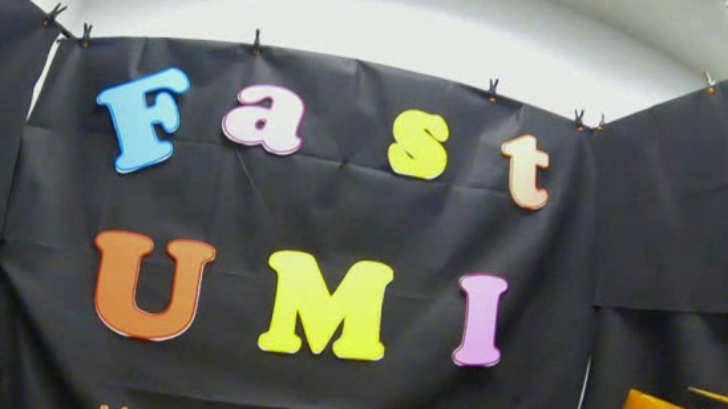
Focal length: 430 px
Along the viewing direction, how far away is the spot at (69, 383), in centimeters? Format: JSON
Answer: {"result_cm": 80.0}
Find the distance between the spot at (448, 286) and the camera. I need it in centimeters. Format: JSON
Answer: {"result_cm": 113.0}
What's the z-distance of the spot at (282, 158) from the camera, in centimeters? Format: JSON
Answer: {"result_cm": 113.7}
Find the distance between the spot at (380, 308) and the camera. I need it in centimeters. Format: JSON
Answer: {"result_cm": 108.5}
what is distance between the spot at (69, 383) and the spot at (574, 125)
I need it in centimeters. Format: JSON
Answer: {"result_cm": 181.8}
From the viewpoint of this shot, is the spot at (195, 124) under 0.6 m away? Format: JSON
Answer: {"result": false}
